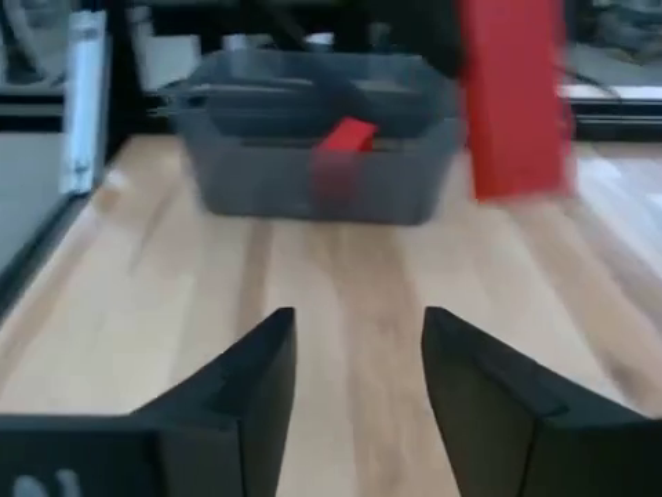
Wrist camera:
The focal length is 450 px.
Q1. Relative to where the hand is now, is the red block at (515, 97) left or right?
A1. To bring the tool in line with the red block at (515, 97), nudge it right.

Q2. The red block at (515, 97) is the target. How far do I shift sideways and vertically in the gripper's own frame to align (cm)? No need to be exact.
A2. In the gripper's frame, pointing the fingers straight at the red block at (515, 97) calls for a shift of 4 centimetres right and 5 centimetres up.

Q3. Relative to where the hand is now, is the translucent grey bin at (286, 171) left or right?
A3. To bring the tool in line with the translucent grey bin at (286, 171), nudge it left.

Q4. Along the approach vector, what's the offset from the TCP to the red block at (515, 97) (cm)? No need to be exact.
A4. The along-axis distance from the fingertips to the red block at (515, 97) works out to 3 centimetres.

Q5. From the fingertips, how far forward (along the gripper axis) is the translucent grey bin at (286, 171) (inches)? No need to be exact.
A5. The fingertips would draw level with the translucent grey bin at (286, 171) after a forward move of 8 inches.

